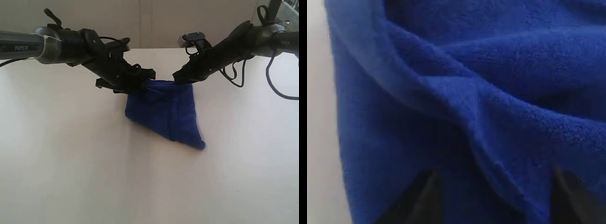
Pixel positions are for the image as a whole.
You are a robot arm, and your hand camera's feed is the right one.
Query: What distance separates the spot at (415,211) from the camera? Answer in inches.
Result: The camera is 3.7 inches from the spot at (415,211).
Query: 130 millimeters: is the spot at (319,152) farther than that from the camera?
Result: yes
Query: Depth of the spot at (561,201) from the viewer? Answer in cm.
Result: It's about 10.4 centimeters away.
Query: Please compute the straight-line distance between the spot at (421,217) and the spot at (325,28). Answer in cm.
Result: It comes to 10.8 centimeters.
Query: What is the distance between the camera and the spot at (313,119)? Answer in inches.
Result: Looks like 6.6 inches.
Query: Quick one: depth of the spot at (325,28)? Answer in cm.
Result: I'd say 17.3 centimeters.
